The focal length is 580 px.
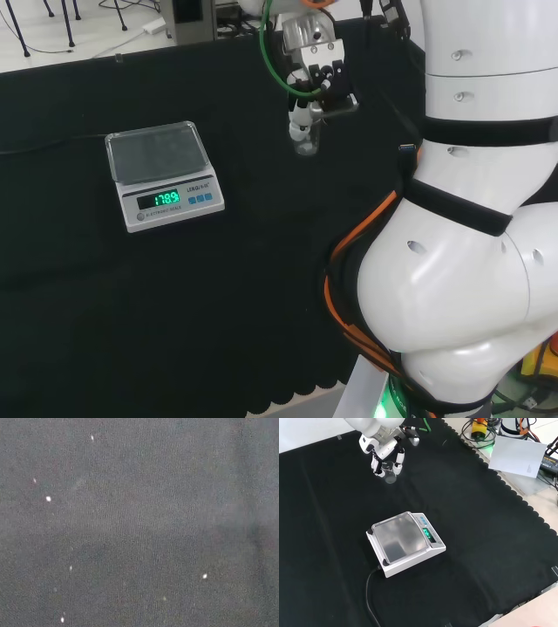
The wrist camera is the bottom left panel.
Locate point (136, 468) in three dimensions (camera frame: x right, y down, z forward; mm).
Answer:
(-1, -23, 251)

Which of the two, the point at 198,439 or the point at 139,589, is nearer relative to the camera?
the point at 139,589

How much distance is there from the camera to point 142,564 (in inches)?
9.40

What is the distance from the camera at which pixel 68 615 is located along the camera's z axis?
22.8 cm

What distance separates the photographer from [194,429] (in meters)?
0.26

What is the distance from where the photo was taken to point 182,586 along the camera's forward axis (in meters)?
0.24

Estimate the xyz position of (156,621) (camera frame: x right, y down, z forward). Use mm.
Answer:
(7, 40, 232)

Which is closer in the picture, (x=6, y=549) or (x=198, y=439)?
(x=6, y=549)

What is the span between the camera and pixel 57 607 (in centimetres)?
22.8

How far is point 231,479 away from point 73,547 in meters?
0.07

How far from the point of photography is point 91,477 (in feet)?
0.81

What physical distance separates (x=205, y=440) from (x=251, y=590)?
68 mm

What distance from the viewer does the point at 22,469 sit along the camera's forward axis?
0.798ft

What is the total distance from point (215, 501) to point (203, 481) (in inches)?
0.40

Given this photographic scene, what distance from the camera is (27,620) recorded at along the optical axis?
225 millimetres

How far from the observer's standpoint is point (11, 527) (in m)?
0.23

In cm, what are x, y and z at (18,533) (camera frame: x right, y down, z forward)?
(-5.0, 0.5, 23.5)

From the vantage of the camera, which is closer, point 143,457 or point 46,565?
point 46,565

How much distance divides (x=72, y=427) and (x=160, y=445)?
39 millimetres

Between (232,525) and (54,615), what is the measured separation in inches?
3.30
